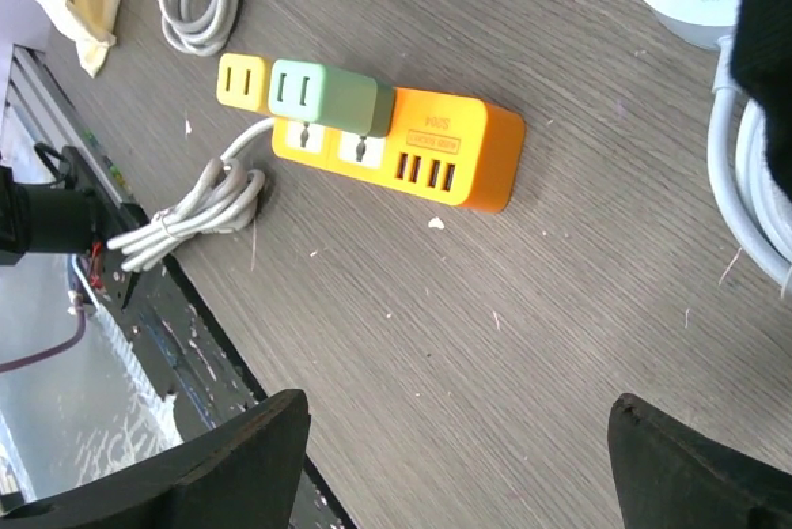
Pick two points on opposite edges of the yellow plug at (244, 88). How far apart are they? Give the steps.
Physical span ≈ 2.6 cm
Edge pixels: (242, 110), (248, 55)
Span in pixels = sqrt((248 - 242)^2 + (110 - 55)^2) = 55 px
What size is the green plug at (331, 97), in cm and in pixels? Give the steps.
Physical span ≈ 5.7 cm
Edge pixels: (271, 83), (391, 111)
Span in pixels = sqrt((391 - 271)^2 + (111 - 83)^2) = 123 px
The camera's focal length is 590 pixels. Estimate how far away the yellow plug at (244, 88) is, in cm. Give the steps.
Distance = focal length * physical span / span in pixels = 590 * 2.6 / 55 = 27.9 cm
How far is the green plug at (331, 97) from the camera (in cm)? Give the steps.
Distance = focal length * physical span / span in pixels = 590 * 5.7 / 123 = 27.3 cm
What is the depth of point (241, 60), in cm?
29.1
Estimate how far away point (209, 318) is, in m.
0.48
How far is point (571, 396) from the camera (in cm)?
27.7
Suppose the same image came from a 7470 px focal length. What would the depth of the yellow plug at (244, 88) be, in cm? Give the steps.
Distance = focal length * physical span / span in pixels = 7470 * 2.6 / 55 = 353.1 cm
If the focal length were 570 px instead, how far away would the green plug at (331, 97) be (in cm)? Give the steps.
Distance = focal length * physical span / span in pixels = 570 * 5.7 / 123 = 26.4 cm
